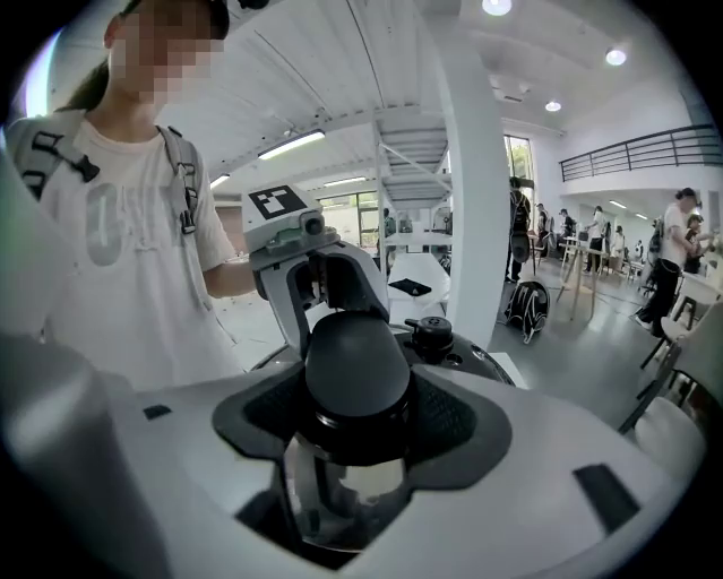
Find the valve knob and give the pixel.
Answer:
(429, 334)

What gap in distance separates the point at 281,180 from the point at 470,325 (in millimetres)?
5558

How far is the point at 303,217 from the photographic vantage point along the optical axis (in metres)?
0.167

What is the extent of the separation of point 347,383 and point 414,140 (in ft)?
5.600

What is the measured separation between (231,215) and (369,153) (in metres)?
4.782

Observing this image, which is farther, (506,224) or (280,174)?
(280,174)

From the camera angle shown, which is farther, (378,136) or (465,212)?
(378,136)

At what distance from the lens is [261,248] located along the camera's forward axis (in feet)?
0.549

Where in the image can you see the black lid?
(480, 364)

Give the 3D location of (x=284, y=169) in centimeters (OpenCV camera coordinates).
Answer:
(-199.4, -311.4, 361.9)

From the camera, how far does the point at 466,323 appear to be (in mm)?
876

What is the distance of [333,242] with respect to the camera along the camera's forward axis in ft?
0.627

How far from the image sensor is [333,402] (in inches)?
2.65

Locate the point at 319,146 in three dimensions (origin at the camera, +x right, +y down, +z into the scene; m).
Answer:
(-0.854, -2.921, 2.796)

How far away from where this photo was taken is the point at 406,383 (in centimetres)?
7.4

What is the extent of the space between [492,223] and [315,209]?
86.9 cm

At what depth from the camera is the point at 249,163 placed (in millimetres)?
2548

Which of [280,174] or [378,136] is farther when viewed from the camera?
[280,174]

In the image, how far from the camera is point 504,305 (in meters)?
1.447
